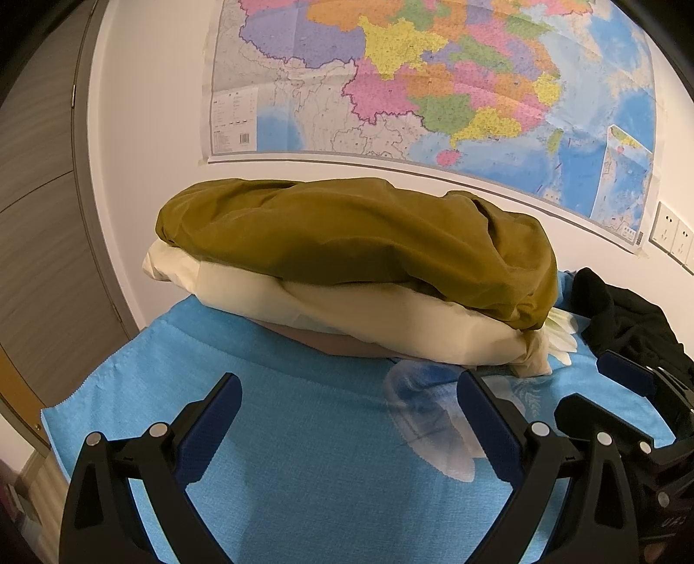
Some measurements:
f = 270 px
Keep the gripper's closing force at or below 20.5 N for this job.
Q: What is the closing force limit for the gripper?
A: 20.5 N
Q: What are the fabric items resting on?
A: A blue cloth with a flower print
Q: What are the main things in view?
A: Folded cloth items, a wall map, a door, wall sockets and gripper jaws
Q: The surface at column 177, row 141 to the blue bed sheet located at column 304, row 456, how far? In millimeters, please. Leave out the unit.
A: 732
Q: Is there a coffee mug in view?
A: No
